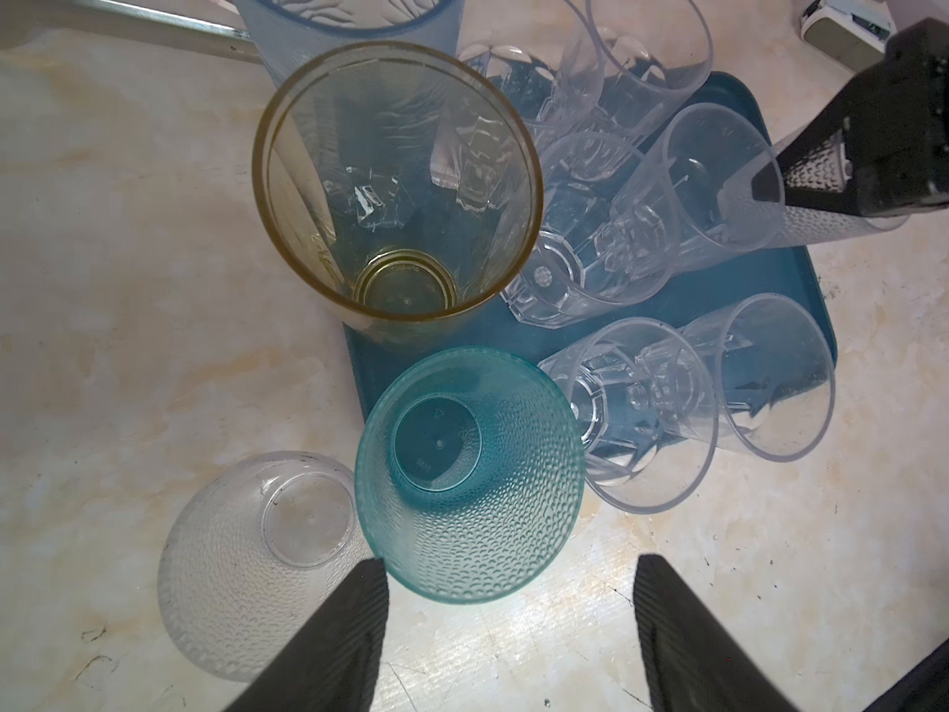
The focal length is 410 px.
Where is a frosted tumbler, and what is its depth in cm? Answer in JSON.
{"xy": [470, 449], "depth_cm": 24.6}
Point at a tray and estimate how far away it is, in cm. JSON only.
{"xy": [767, 271], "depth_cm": 35.4}
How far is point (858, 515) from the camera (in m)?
0.344
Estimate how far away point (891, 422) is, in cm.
37.6
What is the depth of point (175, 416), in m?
0.210
